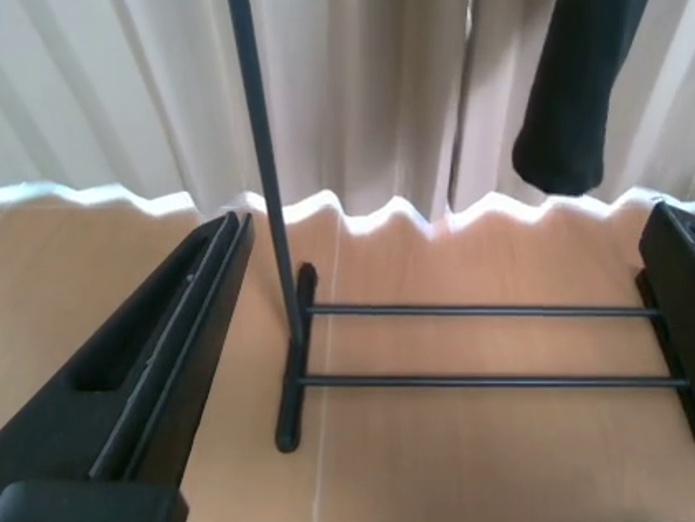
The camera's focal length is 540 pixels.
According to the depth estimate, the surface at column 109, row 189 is 139 cm from the camera.
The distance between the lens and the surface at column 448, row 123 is 104 cm.
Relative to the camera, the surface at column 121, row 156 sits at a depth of 130 cm.
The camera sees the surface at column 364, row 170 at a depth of 118 cm.
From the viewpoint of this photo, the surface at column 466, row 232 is 127 cm away.
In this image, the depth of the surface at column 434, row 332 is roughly 109 cm.
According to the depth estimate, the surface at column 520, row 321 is 109 cm from the camera.
